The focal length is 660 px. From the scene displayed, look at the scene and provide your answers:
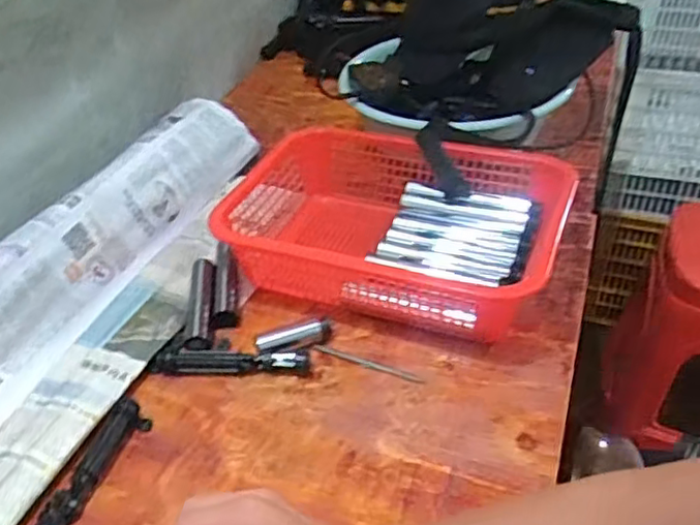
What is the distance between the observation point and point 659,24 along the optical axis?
151.6 cm

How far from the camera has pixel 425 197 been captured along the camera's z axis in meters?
0.760

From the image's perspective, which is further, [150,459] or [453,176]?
[453,176]

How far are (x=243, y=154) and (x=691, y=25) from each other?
114.4cm

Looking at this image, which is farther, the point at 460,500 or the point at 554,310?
the point at 554,310

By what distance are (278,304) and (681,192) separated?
930 millimetres

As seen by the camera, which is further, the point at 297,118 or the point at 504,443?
the point at 297,118

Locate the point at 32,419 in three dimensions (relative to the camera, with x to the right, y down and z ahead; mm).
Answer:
(-284, 140, 568)

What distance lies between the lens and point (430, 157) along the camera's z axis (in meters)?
0.769

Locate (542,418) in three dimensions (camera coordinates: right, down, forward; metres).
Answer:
(0.160, 0.131, 0.573)

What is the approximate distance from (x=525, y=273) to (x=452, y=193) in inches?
4.82

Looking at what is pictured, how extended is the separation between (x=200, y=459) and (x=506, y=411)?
265mm

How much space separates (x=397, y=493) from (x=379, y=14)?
3.260 feet

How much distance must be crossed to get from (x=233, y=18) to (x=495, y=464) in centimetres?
89.9

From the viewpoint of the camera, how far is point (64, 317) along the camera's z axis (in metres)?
0.667

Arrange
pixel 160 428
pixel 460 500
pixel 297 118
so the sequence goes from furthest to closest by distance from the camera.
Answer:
pixel 297 118
pixel 160 428
pixel 460 500

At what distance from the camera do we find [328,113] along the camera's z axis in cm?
103.0

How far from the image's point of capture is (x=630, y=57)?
1.098m

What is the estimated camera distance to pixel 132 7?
2.813 ft

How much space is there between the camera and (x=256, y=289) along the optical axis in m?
0.722

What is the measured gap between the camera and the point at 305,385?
60.9 cm

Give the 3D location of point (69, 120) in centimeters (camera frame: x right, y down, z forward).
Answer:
(-34.8, -17.7, 80.1)

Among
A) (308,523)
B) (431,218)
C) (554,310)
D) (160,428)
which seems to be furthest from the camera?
(431,218)
